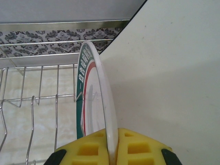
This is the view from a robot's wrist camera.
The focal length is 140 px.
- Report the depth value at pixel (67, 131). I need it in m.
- About 0.243m
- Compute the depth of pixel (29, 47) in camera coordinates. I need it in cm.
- About 22.6cm
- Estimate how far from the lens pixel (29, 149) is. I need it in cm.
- About 22.8cm
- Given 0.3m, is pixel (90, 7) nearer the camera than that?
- Yep
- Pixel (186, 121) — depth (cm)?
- About 10.1cm
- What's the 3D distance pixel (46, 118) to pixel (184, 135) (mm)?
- About 229mm
